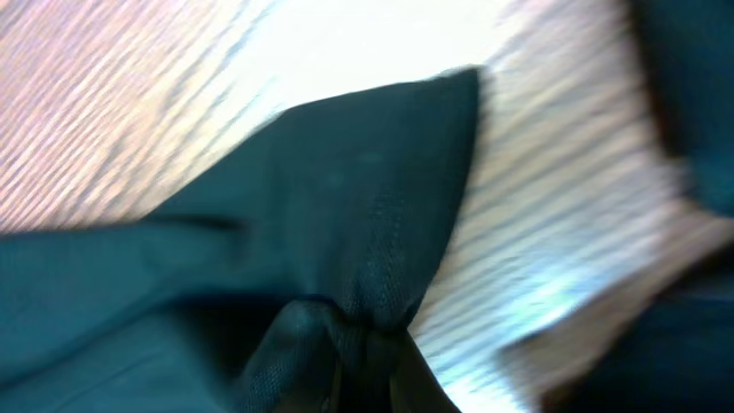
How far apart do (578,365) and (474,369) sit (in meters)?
0.047

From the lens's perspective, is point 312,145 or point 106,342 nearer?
point 312,145

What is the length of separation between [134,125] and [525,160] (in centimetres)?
19.1

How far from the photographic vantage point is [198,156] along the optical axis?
0.187m

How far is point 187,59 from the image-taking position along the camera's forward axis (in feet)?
0.584

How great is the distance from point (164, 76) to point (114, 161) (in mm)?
56

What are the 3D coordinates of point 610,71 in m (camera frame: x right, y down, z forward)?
(0.096, -0.052, 0.144)

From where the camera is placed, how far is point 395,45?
0.518 ft

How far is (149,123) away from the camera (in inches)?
7.45

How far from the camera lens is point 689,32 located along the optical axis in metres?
0.124

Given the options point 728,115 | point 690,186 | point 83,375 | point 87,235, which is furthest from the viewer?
point 83,375

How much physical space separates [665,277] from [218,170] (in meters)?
0.206

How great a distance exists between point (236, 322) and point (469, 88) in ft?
0.538

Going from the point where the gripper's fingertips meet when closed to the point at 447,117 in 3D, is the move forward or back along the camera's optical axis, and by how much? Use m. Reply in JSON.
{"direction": "forward", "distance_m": 0.058}

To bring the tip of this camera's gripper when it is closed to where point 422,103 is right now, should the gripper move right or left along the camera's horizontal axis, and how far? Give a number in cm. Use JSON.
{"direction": "right", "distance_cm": 2.5}

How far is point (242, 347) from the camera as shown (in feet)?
0.641

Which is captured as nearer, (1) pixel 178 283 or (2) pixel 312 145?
(2) pixel 312 145

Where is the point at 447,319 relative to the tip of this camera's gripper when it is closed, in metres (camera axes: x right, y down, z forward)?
(0.041, 0.020, 0.083)

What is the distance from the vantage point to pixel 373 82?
16.3 centimetres

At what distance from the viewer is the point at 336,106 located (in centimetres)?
16.5

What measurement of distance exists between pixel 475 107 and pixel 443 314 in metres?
0.097

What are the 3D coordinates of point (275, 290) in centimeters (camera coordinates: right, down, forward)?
(-4.4, 4.3, 18.7)

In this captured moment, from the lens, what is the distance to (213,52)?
175 mm

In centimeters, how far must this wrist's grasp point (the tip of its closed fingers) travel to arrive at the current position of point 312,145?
10.0

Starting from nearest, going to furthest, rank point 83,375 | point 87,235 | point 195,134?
point 195,134
point 87,235
point 83,375

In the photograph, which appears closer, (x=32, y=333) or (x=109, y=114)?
(x=109, y=114)

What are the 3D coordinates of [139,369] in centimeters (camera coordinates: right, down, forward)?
(-13.1, 9.6, 21.5)
